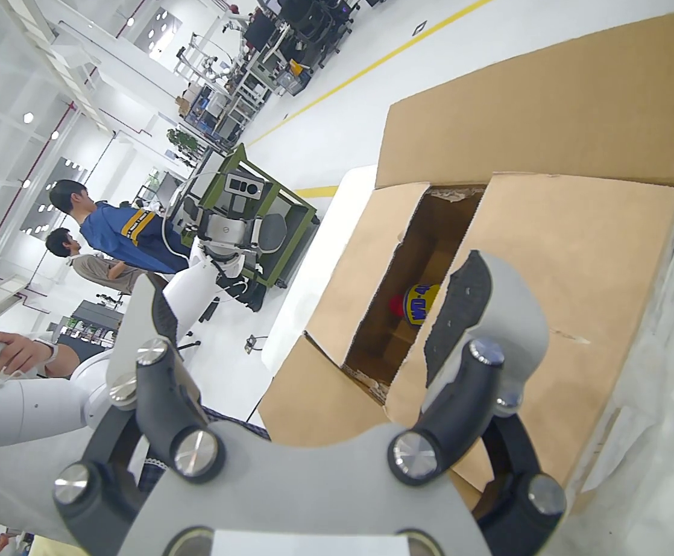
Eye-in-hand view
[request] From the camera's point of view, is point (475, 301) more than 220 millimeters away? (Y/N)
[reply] N.
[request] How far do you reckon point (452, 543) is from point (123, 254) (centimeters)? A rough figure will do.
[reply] Roughly 188 centimeters.
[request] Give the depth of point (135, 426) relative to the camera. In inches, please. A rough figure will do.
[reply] Roughly 3 inches.
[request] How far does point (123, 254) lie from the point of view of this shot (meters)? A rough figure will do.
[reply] Roughly 1.49 meters.
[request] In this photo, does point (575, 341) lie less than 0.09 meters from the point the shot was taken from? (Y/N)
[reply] N.
